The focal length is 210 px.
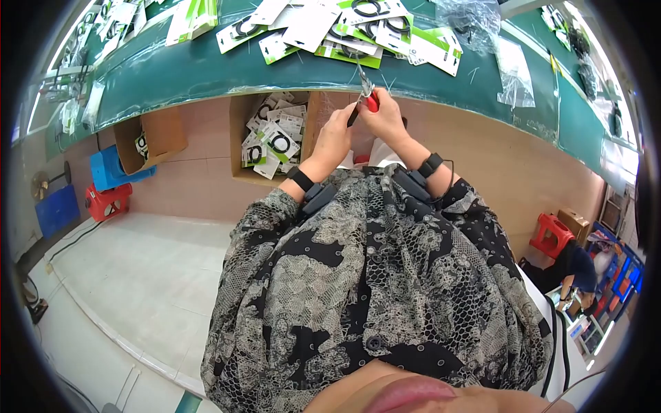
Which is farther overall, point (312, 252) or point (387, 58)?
point (387, 58)

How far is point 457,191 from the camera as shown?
312 mm

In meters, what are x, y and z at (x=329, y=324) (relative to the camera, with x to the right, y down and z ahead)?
(0.001, 0.105, 0.159)

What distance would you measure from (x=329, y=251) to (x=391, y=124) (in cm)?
25.1

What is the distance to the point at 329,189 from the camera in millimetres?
378

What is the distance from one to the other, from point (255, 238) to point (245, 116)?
806mm

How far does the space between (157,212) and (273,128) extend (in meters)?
1.648

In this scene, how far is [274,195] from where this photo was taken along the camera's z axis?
369 mm

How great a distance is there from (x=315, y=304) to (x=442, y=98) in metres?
0.625

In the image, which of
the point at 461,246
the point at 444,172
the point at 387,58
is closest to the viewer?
the point at 461,246

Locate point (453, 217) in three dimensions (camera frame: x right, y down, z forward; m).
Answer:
(0.212, 0.026, 0.314)

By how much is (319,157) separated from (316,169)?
0.026 metres

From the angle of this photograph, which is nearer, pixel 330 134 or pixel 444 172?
pixel 444 172

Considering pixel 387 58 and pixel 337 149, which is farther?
pixel 387 58

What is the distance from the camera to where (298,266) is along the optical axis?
8.34 inches

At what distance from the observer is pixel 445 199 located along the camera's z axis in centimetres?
32.5

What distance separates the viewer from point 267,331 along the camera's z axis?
17.2 cm

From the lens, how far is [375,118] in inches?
13.97

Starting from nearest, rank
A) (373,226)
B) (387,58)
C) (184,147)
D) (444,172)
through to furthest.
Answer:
(373,226) < (444,172) < (387,58) < (184,147)

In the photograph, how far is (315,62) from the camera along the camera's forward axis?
0.498 meters

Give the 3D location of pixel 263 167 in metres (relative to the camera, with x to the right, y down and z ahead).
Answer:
(-0.296, -0.155, 0.924)

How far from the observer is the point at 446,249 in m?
0.193

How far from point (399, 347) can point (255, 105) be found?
3.673ft
